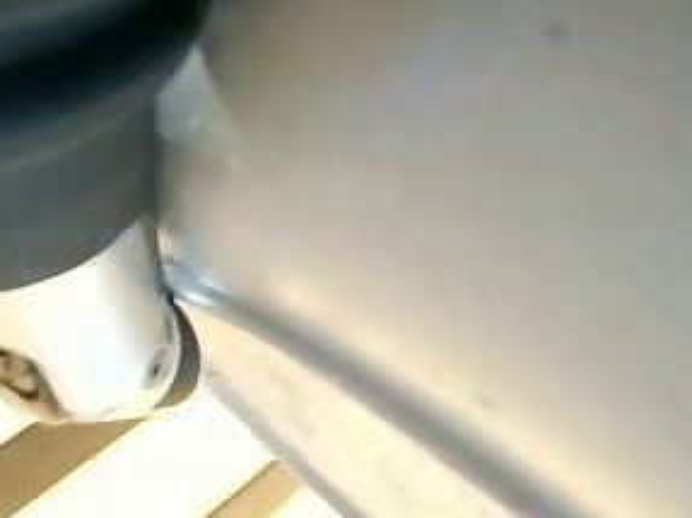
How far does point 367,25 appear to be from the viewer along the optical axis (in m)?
0.072

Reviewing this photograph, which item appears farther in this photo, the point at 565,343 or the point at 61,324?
the point at 61,324

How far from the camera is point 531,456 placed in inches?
2.86

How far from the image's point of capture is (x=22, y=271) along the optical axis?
8.8 centimetres

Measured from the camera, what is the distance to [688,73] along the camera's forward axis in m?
0.064

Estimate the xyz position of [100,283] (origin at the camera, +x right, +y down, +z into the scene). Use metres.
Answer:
(-0.031, 0.003, 0.095)

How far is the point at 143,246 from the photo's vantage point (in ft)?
0.311

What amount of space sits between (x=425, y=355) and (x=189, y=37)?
0.129 feet

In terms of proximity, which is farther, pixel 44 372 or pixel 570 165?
pixel 44 372

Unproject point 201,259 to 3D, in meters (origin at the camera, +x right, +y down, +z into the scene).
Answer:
(-0.017, 0.000, 0.090)

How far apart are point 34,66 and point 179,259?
3.3 cm

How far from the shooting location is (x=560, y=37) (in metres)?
0.067

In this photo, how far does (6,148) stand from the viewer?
0.217ft

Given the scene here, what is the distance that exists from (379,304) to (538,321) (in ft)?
0.051

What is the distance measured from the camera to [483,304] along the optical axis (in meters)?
0.072

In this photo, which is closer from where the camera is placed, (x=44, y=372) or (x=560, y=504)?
(x=560, y=504)

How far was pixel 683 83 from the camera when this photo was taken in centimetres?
6.4

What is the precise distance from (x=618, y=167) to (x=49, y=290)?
66mm

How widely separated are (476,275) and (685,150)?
0.021 meters

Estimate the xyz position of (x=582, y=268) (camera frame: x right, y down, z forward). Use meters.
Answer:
(0.021, 0.001, 0.068)
